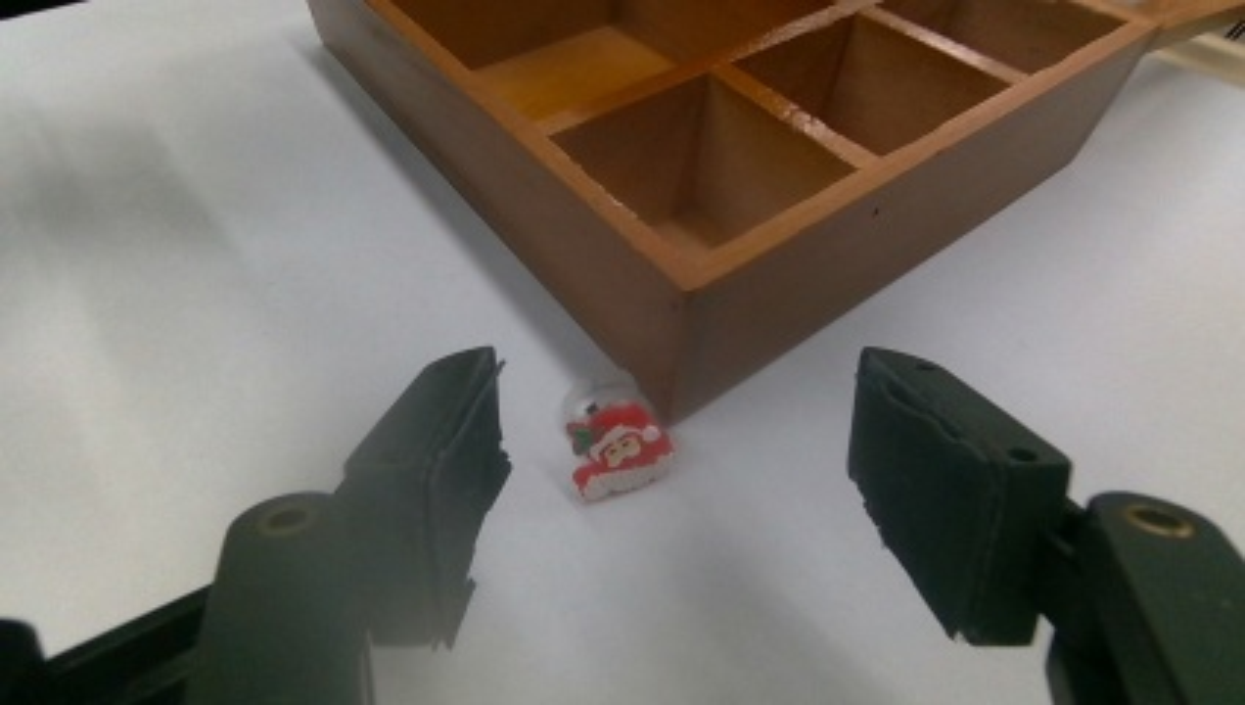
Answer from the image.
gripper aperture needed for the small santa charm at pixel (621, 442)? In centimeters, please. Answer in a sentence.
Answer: The true width of the small santa charm at pixel (621, 442) is 1.9 cm.
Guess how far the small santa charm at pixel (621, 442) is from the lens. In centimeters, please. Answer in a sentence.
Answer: The z-distance from the camera to the small santa charm at pixel (621, 442) is 14.5 cm.
